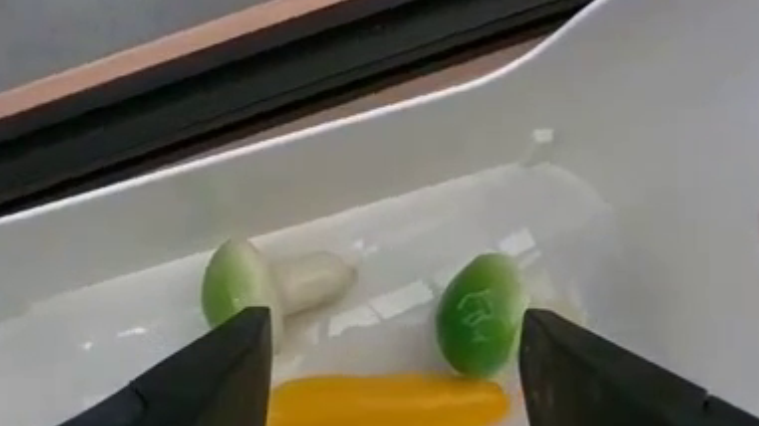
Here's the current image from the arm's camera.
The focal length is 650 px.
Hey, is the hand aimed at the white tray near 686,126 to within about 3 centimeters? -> No.
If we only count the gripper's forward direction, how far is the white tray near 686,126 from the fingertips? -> 1.3 inches.
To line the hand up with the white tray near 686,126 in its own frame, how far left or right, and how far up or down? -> 2.4 inches to the right / 1.2 inches up.
